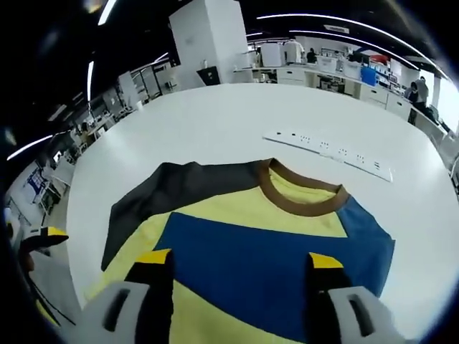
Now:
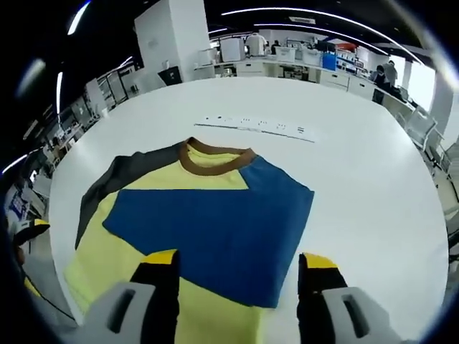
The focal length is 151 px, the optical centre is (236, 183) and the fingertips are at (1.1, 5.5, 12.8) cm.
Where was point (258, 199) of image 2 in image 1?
[356, 250]
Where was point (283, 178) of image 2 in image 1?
[373, 224]
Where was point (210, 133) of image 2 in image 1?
[288, 155]
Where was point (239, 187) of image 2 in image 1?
[337, 234]
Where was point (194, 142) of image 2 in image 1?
[278, 166]
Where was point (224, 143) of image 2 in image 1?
[310, 172]
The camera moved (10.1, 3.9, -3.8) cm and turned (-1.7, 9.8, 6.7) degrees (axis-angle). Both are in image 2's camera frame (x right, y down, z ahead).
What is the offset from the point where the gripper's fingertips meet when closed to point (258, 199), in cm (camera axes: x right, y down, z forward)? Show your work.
Same point in image 1: (356, 250)
Lens distortion: too large to triangulate
Depth by eye ≈ 19.0 cm
Right of the camera = (x - centre x) × depth / focal length = (258 - 236) × 19.0 / 151 = 2.8 cm
Down from the camera = (y - centre y) × depth / focal length = (199 - 183) × 19.0 / 151 = 2.0 cm
Offset = (right, down, depth) - fingertips = (2.8, 2.0, 19.0) - (1.1, 5.5, 12.8) = (1.7, -3.5, 6.2) cm
If I closed now, would that point be between the fingertips? no
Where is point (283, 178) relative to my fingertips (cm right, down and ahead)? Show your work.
Same point in image 1: (373, 224)
Lens distortion: too large to triangulate
Depth by eye ≈ 20.7 cm
Right of the camera ≈ 6.6 cm
Down from the camera ≈ -0.7 cm
Offset = (right, down, depth) - fingertips = (6.6, -0.7, 20.7) - (1.1, 5.5, 12.8) = (5.5, -6.2, 7.9) cm
If I closed now, would that point be between the fingertips? no
